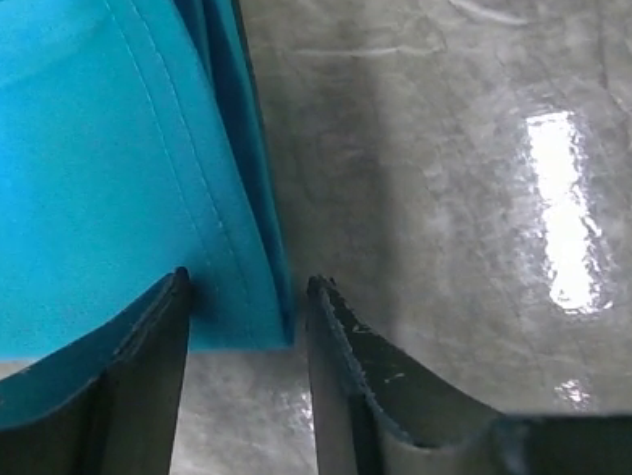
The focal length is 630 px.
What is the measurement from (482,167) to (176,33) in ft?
0.240

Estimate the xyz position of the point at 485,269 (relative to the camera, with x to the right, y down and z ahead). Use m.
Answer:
(0.039, 0.007, 0.148)

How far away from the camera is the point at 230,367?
6.37 inches

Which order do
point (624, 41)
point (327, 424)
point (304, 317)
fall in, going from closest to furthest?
point (327, 424) → point (624, 41) → point (304, 317)

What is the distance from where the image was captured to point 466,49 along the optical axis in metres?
0.138

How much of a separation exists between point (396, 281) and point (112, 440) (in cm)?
8.5

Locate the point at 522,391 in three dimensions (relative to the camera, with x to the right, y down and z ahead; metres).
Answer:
(0.048, 0.036, 0.153)

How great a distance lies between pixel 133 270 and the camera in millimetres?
153

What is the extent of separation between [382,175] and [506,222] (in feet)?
0.097

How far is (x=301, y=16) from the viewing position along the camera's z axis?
141mm

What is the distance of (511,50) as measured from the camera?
13.7cm

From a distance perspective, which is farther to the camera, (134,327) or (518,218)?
(518,218)

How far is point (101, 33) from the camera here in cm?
14.1

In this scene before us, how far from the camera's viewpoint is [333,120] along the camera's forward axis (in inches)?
5.72

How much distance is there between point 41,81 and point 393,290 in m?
0.098

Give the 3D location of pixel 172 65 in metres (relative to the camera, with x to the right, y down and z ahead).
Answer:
(-0.032, -0.038, 0.136)

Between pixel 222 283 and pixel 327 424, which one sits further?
pixel 222 283

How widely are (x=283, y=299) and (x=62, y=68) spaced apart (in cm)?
7.6

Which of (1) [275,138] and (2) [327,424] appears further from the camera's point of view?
(1) [275,138]

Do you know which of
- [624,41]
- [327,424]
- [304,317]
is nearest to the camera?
[327,424]

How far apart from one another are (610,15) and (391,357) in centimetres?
8.9

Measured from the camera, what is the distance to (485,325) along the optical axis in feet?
0.495

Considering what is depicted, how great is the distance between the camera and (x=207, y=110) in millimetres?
138
